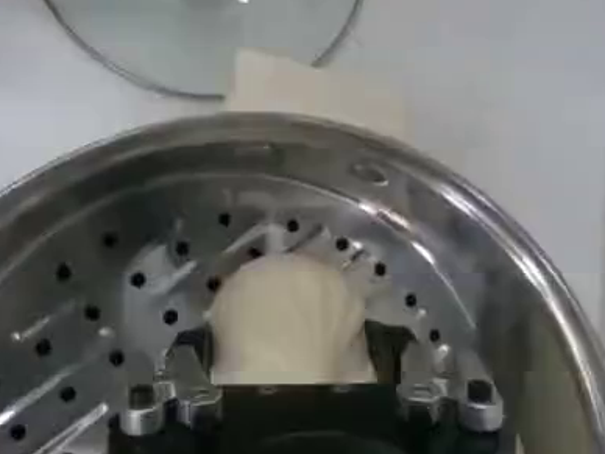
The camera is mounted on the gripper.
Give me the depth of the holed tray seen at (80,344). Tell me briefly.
The holed tray seen at (80,344) has a depth from the camera of 22.2 centimetres.
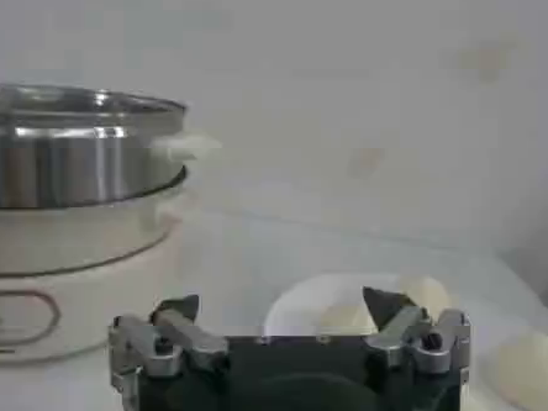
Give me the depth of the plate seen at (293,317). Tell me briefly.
The plate seen at (293,317) has a depth from the camera of 42.9 centimetres.
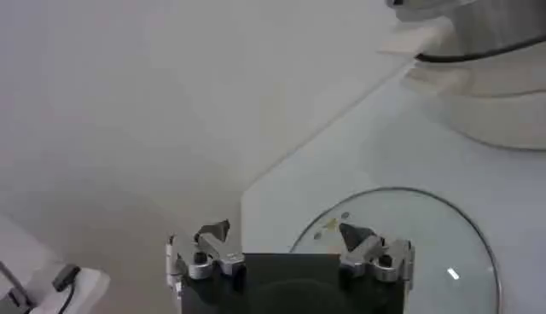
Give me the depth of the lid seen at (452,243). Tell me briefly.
The lid seen at (452,243) has a depth from the camera of 31.0 centimetres.
